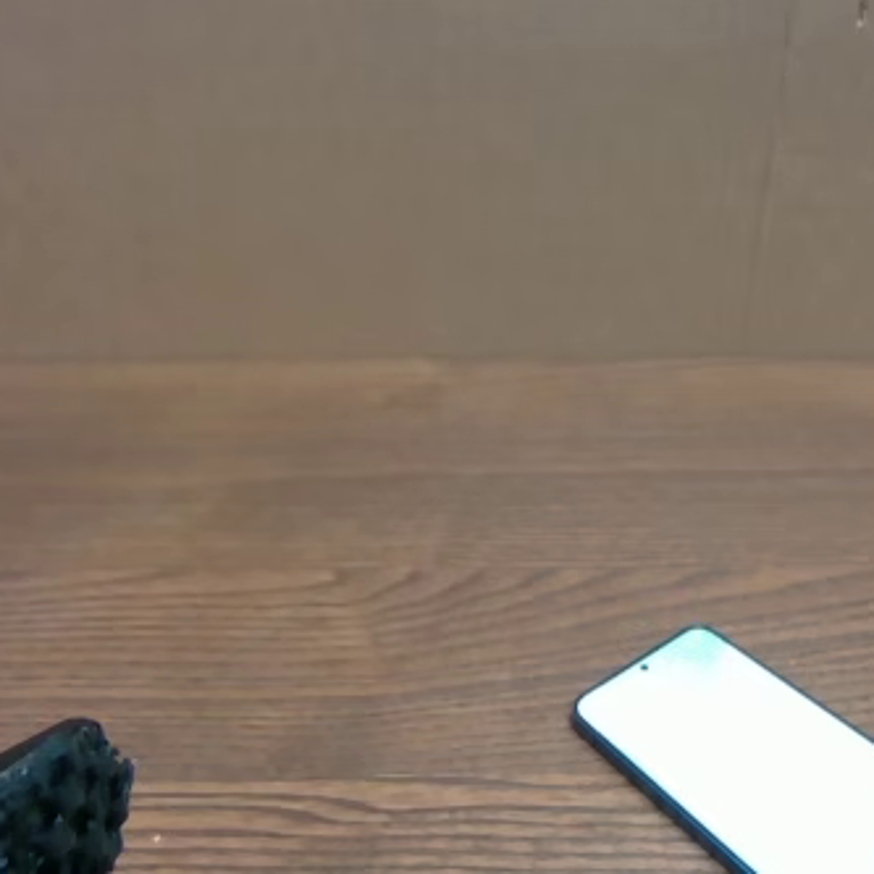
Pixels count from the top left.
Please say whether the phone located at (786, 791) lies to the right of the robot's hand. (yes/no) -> yes
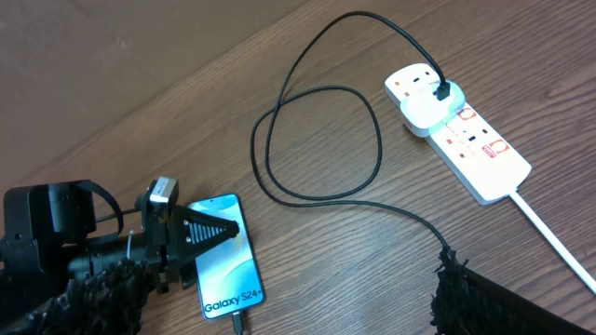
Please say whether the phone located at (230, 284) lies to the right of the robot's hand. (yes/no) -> no
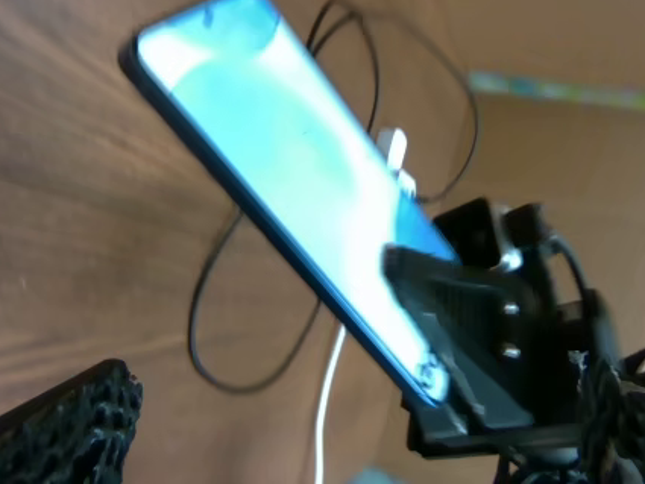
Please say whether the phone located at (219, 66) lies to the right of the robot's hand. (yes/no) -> no
